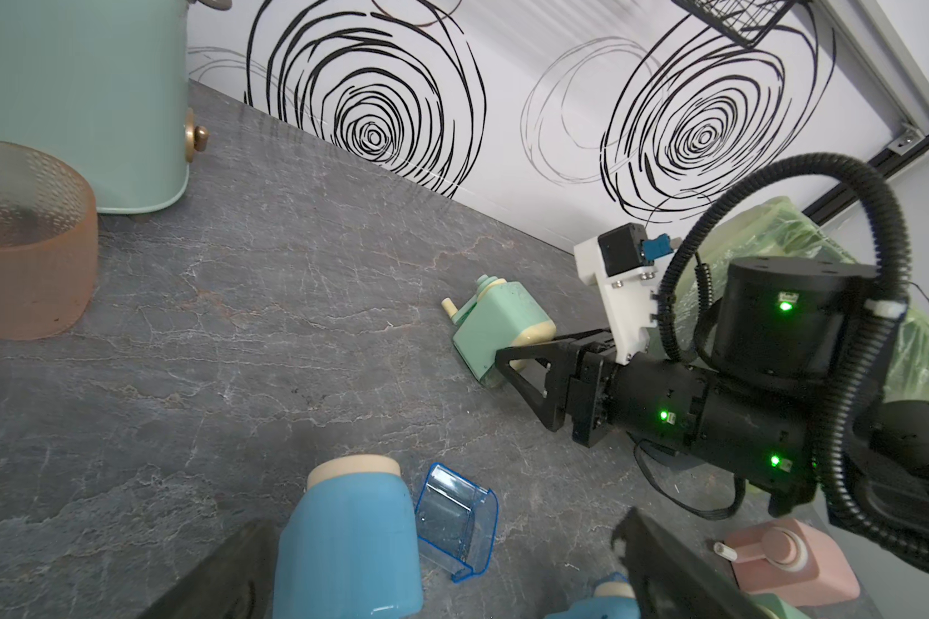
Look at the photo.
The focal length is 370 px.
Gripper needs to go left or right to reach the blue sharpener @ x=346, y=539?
left
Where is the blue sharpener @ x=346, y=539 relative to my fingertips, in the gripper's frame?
left 43 mm, down 64 mm, forward 42 mm
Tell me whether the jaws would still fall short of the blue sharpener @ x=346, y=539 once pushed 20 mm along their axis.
yes
